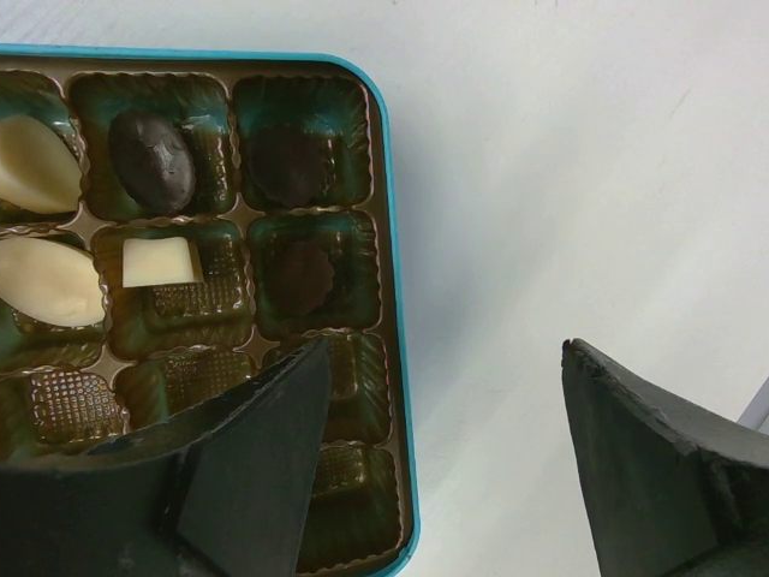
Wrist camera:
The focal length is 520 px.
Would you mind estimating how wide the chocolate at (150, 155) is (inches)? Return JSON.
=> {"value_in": 0.9}
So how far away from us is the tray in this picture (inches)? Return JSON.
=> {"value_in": 7.1}
